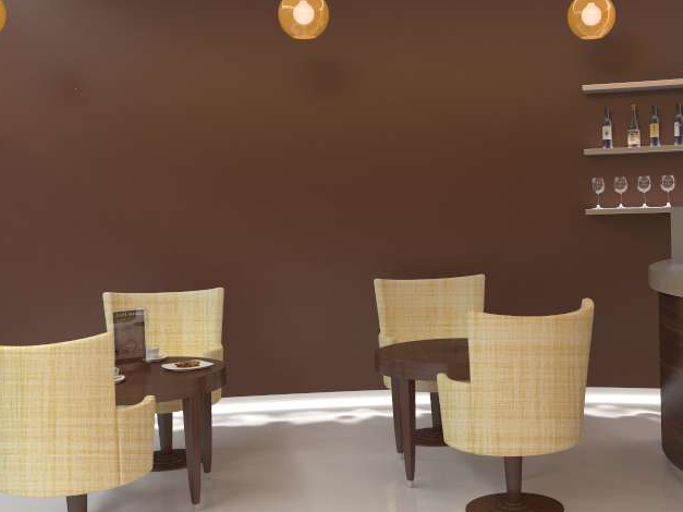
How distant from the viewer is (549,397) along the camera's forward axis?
14.1 feet

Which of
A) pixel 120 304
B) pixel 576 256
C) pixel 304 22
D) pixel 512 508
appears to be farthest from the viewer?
pixel 576 256

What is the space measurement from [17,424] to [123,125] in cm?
345

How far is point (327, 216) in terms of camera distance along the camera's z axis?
7.20 m

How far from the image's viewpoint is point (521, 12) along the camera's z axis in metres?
6.94

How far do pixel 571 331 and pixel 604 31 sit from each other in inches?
94.3

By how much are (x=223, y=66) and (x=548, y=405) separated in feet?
12.9

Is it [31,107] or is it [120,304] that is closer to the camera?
[120,304]

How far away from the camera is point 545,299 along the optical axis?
7030 mm

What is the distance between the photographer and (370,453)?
585 centimetres

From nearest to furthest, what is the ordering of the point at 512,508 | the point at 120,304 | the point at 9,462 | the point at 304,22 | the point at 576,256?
the point at 9,462 < the point at 512,508 < the point at 304,22 < the point at 120,304 < the point at 576,256

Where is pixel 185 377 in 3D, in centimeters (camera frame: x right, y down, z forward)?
(-77, 60, 489)

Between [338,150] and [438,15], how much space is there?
124 centimetres

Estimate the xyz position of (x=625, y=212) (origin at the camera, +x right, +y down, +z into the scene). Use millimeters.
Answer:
(1973, -298, 6575)

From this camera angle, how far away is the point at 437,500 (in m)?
4.87

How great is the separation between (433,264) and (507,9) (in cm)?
195

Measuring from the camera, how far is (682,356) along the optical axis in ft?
15.7

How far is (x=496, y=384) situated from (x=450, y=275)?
9.52ft

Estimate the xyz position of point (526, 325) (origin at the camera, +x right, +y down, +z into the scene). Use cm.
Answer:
(82, 31, 423)

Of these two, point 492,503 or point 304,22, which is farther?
point 304,22

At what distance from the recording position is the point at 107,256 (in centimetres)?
715

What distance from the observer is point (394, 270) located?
23.6ft

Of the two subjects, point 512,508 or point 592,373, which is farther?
point 592,373
